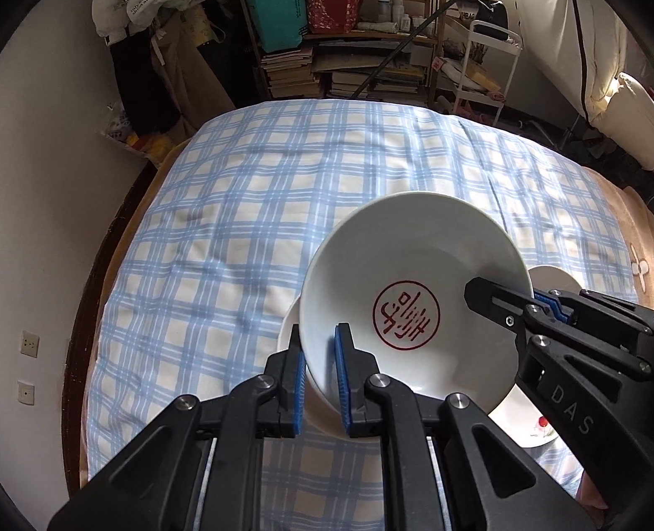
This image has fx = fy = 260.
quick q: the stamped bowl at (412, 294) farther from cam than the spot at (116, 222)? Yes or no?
no
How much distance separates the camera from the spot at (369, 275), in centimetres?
about 14.2 centimetres
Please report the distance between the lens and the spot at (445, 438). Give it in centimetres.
about 5.7 centimetres
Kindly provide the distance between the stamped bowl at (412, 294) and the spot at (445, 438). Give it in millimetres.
about 96 millimetres
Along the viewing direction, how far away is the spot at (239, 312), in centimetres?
about 24.4 centimetres
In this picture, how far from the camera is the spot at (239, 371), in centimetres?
about 21.8 centimetres
